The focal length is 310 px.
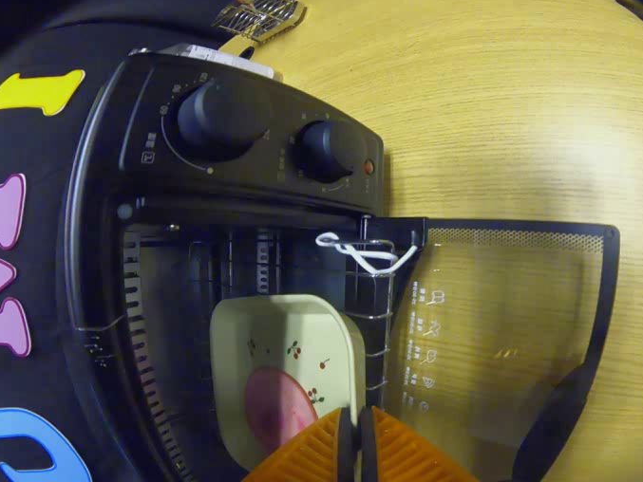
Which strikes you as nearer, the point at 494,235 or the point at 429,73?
the point at 494,235

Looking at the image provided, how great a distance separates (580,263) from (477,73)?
167 millimetres

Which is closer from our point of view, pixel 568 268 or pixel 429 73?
pixel 568 268

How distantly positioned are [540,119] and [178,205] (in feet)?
0.681

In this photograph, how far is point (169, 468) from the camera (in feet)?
0.282

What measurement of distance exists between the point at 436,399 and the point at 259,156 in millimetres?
208

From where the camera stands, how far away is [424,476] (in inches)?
2.60

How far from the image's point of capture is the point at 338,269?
0.232m

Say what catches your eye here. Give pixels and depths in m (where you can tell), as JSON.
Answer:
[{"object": "cream square plate", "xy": [279, 334], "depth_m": 0.190}, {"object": "small wire rack", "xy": [258, 13]}, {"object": "black toaster oven", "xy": [137, 220], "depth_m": 0.093}, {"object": "wooden table", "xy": [593, 125]}]

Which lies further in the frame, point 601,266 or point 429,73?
point 429,73

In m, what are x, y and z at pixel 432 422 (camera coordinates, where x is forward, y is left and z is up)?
(0.182, -0.081, -0.153)

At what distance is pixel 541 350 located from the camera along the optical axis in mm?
141

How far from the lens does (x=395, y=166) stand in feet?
0.721

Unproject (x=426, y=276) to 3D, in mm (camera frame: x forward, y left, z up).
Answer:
(198, -70, -26)

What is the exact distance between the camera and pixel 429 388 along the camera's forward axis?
18.7cm

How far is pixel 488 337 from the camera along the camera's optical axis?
16.5cm

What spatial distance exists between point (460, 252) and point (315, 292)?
118 millimetres

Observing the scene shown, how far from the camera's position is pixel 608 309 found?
0.366 feet
